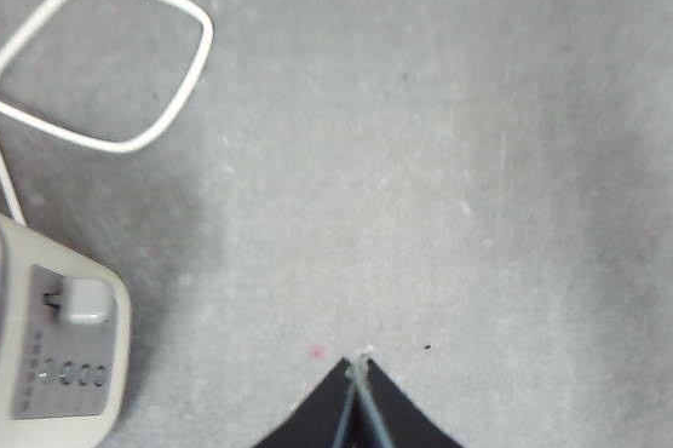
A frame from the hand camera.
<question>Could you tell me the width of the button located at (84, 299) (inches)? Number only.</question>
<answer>1.0</answer>
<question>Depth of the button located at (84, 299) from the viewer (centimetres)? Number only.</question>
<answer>31.5</answer>
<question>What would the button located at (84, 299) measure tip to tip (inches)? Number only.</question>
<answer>1.5</answer>
